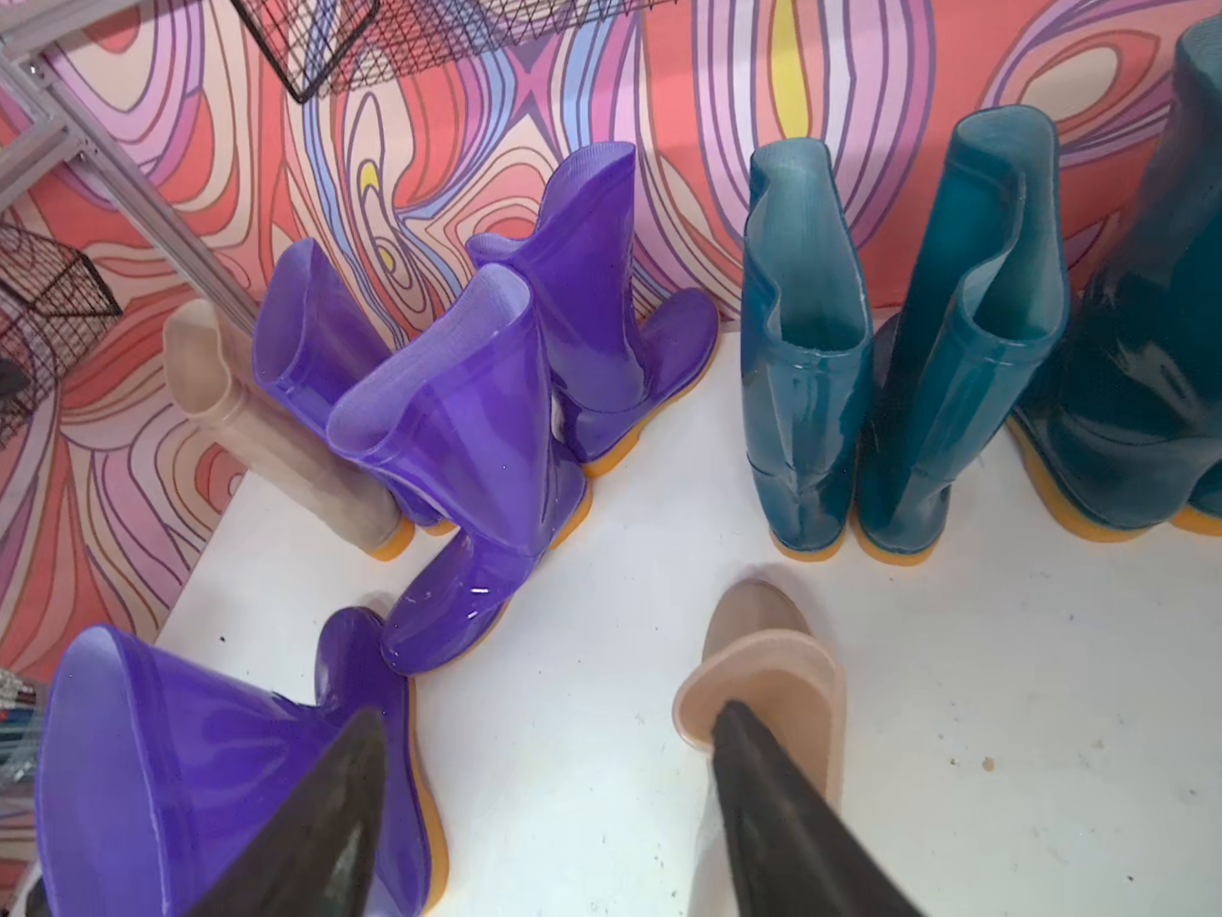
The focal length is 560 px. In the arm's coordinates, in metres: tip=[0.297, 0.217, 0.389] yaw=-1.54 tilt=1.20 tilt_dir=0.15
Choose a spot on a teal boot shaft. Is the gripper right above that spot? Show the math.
Teal boot shaft: pixel (1217, 346)
Spot straight below the gripper: (725, 892)
Error right in the picture ≈ 0.292 m
Error up in the picture ≈ 0.187 m
Picture right, in the arm's axes = (cos(yaw), sin(yaw)) = (cos(-1.54), sin(-1.54)) = (0.031, -1.000)
Picture up, in the arm's axes = (-sin(yaw), cos(yaw)) = (1.000, 0.031)
Move = error right × picture right + error up × picture up = 0.292 × (0.031, -1.000) + 0.187 × (1.000, 0.031) = (0.196, -0.286) m
New position = tip + move = (0.297, 0.217) + (0.196, -0.286) = (0.493, -0.069) m
Length of the move = √(0.196² + (-0.286)²) = 0.347 m
Lined up (within 0.02 m)? 0.347 ≥ 0.02, so no
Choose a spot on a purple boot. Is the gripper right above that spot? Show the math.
Purple boot: pixel (623, 370)
Spot straight below the gripper: (725, 892)
Error right in the picture ≈ -0.016 m
Error up in the picture ≈ 0.334 m
Picture right, in the arm's axes = (cos(yaw), sin(yaw)) = (cos(-1.54), sin(-1.54)) = (0.031, -1.000)
Picture up, in the arm's axes = (-sin(yaw), cos(yaw)) = (1.000, 0.031)
Move = error right × picture right + error up × picture up = -0.016 × (0.031, -1.000) + 0.334 × (1.000, 0.031) = (0.334, 0.026) m
New position = tip + move = (0.297, 0.217) + (0.334, 0.026) = (0.631, 0.243) m
Length of the move = √(0.334² + 0.026²) = 0.335 m
Lined up (within 0.02 m)? 0.335 ≥ 0.02, so no
